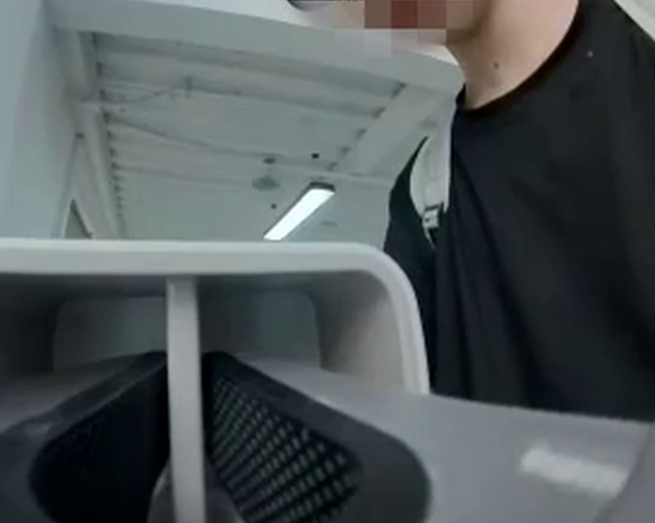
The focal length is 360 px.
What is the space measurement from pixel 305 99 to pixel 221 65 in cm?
52.6

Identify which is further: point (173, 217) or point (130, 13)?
point (173, 217)

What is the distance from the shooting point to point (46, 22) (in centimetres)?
84.4

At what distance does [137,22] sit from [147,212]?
2.246 metres

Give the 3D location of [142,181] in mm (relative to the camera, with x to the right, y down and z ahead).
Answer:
(-1362, -577, 2448)

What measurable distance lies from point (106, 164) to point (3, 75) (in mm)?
1487

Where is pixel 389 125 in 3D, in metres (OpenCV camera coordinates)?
(0.409, -0.792, 2.209)

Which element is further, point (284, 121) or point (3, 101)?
point (284, 121)

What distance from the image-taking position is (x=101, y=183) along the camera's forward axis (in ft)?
7.019

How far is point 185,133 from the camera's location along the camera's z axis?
2.003 meters

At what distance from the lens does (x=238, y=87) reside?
1727 millimetres

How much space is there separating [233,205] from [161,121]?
47.25 inches

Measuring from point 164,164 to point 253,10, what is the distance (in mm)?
1492

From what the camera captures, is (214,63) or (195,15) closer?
(195,15)

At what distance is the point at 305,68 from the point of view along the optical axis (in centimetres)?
169.3

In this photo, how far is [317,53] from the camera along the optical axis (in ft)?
4.432

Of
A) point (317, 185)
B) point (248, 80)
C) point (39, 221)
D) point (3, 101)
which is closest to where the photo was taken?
point (3, 101)

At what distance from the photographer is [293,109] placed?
77.63 inches

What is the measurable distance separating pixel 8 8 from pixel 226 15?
2.483ft

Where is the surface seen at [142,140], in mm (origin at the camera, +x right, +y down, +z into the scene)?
(-1133, -749, 1995)

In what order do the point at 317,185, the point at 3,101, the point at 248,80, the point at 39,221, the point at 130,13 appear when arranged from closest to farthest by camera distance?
the point at 3,101
the point at 130,13
the point at 39,221
the point at 248,80
the point at 317,185

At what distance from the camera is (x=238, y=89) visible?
1.746 meters

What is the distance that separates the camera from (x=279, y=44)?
1255mm
